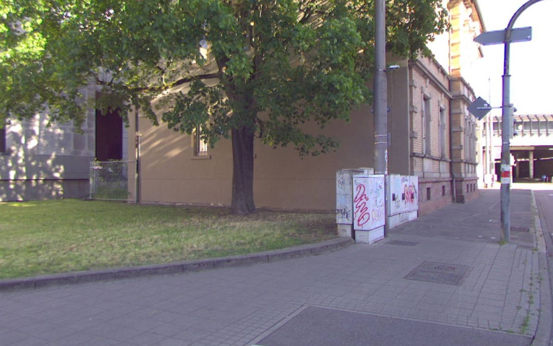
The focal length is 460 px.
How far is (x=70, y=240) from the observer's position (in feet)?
29.6

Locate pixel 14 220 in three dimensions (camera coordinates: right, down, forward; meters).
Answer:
(-7.24, 1.26, 12.57)

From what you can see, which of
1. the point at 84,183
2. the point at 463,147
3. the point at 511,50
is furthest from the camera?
the point at 84,183

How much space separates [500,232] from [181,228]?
7.96 meters

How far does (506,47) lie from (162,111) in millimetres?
8056

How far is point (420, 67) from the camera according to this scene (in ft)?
53.4

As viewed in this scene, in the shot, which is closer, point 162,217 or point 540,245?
point 540,245

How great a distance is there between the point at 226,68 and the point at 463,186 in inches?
679

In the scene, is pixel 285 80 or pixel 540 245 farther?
pixel 285 80

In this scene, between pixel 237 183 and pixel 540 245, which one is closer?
pixel 540 245

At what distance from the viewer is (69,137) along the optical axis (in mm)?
26329

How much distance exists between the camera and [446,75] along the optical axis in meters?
21.4

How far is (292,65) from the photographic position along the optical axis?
11482 millimetres

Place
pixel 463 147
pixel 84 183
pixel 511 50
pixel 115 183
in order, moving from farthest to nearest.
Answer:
pixel 115 183
pixel 84 183
pixel 463 147
pixel 511 50

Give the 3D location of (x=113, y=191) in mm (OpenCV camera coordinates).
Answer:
(-8447, 944, 23655)

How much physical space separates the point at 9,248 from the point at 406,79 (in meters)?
12.6

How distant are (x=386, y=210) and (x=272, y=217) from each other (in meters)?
3.70

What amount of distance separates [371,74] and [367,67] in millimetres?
673

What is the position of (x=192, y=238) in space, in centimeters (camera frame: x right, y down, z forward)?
(-166, 125, 908)

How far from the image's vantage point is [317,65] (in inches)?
378

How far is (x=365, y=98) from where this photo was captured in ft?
37.8

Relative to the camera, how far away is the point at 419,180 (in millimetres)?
15632

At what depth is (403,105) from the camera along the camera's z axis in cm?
1560
